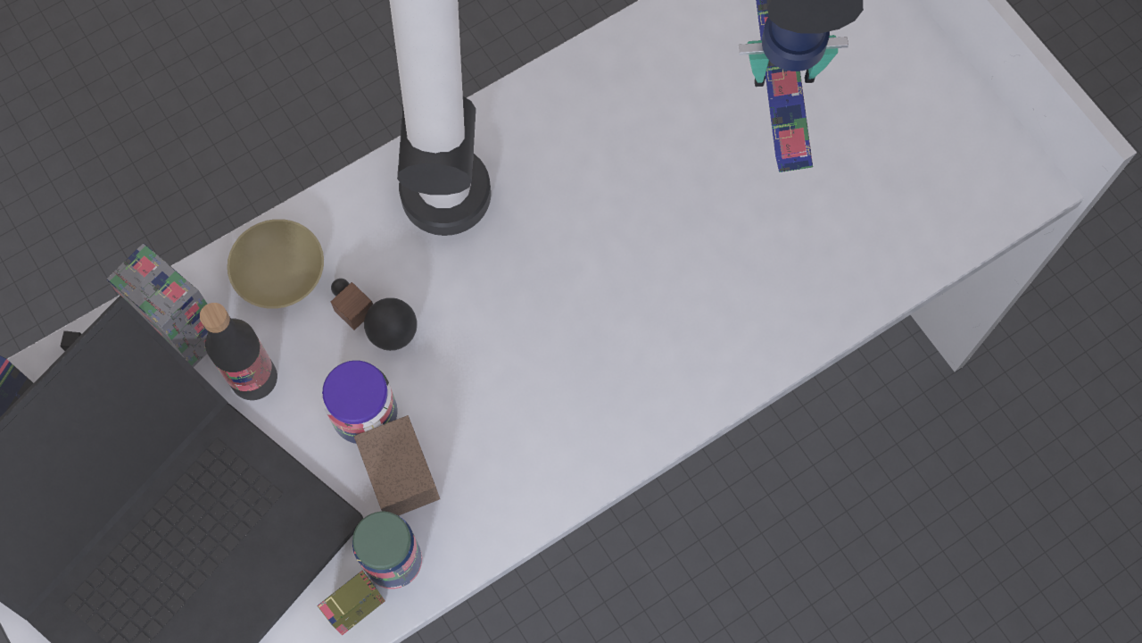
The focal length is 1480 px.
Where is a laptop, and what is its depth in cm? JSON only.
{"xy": [152, 501], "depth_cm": 181.4}
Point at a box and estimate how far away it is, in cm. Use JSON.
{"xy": [163, 301], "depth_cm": 174.9}
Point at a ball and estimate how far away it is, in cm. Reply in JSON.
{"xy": [338, 286], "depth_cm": 189.7}
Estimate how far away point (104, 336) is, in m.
1.712
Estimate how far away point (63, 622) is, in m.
1.764
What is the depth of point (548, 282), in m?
1.926
